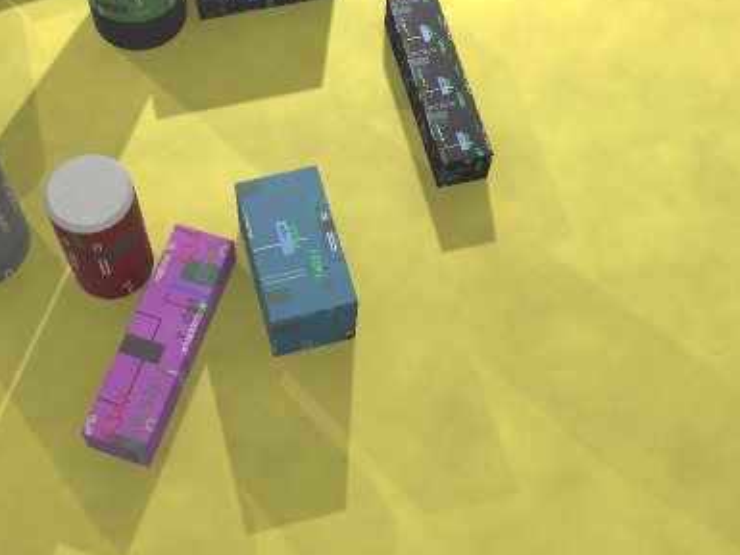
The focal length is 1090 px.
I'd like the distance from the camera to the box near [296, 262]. 81.4 centimeters
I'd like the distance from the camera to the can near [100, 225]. 76.3 centimeters
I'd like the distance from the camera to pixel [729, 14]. 102.8 centimeters
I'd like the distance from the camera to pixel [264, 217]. 82.9 centimeters
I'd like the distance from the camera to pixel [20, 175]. 91.6 centimeters
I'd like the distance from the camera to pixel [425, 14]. 96.2 centimeters
